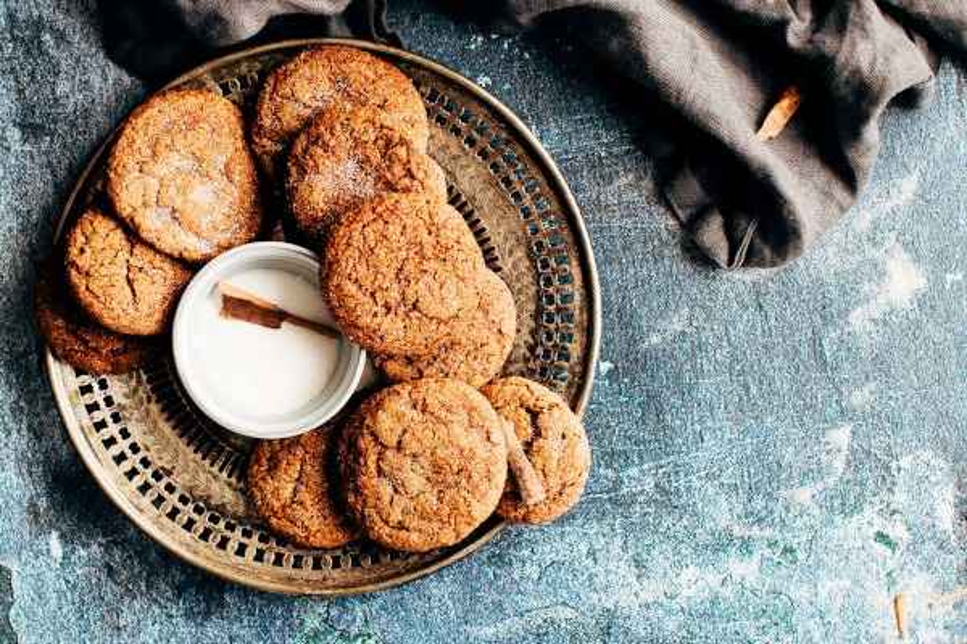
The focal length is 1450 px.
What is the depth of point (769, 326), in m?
0.74
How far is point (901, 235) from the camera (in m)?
0.75
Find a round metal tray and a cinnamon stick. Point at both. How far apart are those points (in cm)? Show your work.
Round metal tray: pixel (211, 459), depth ≈ 68.2 cm
Cinnamon stick: pixel (265, 311), depth ≈ 65.0 cm
Gap in the image plane ≈ 7.5 cm
Depth gap = 68.2 - 65.0 = 3.2 cm
Distance = √(gap in the image plane² + depth gap²) = √(7.5² + 3.2²) = 8.2 cm
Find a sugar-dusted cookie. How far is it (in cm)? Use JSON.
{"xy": [186, 176], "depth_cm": 64.1}
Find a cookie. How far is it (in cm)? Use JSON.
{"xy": [424, 464], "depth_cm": 64.4}
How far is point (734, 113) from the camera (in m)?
0.70
